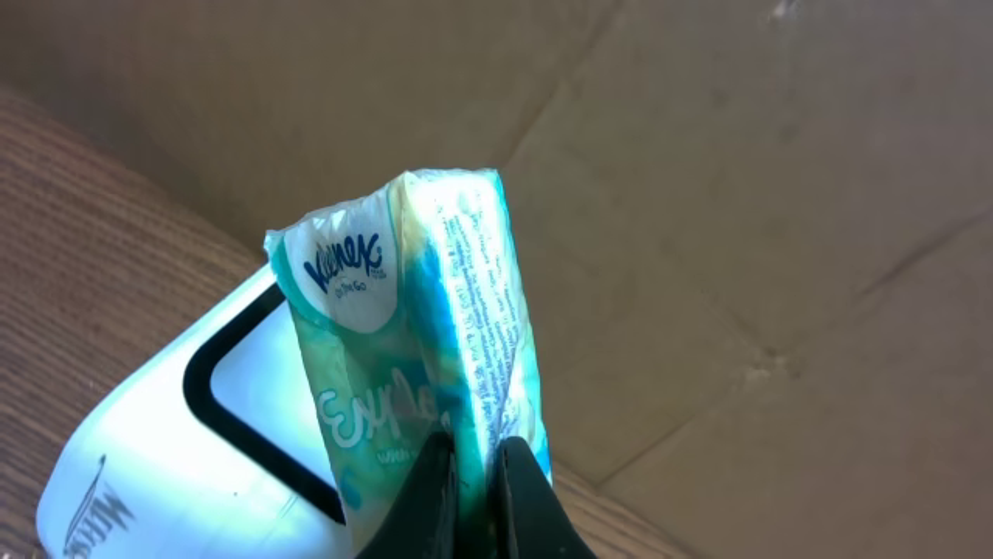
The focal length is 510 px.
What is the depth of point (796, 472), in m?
0.24
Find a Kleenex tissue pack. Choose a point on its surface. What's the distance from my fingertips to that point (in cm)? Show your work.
Where the fingertips would meet: pixel (490, 462), depth ≈ 9.5 cm
Kleenex tissue pack: pixel (394, 263), depth ≈ 8.3 cm
Forward = object depth - fingertip depth = 8.3 - 9.5 = -1.2 cm
Right of the fingertips ≈ -1.6 cm
Down from the fingertips ≈ -3.7 cm
Total distance = √(forward² + right² + down²) = √((-1.2)² + (-1.6)² + (-3.7)²) = 4.2 cm
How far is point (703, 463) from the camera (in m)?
0.26
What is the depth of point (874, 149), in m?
0.17
